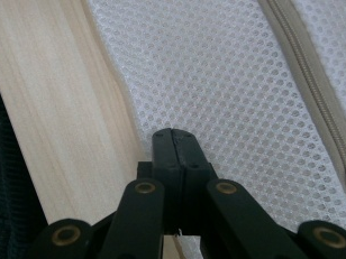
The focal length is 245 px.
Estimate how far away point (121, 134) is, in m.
0.117
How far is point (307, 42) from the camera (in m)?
0.109
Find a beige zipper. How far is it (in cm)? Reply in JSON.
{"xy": [305, 79], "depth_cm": 10.9}
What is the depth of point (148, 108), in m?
0.100
